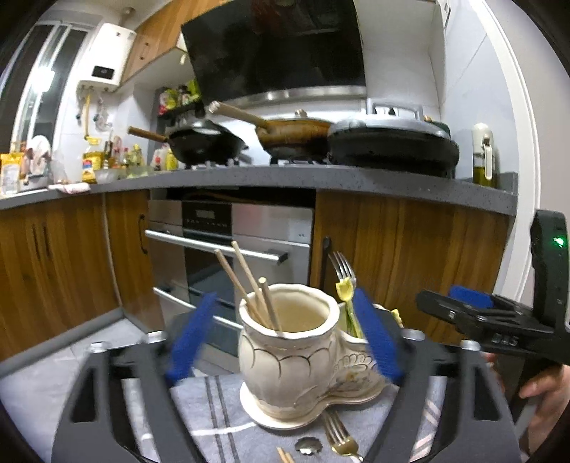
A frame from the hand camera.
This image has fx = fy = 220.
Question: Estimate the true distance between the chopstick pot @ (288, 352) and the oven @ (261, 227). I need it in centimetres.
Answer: Best guess: 37.0 centimetres.

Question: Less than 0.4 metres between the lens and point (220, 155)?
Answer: no

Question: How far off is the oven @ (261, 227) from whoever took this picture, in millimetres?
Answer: That's 498 millimetres.

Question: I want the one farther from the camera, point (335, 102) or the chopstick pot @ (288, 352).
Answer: point (335, 102)

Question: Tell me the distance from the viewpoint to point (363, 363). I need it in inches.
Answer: It's about 7.1 inches away.

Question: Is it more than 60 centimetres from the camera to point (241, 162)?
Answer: yes

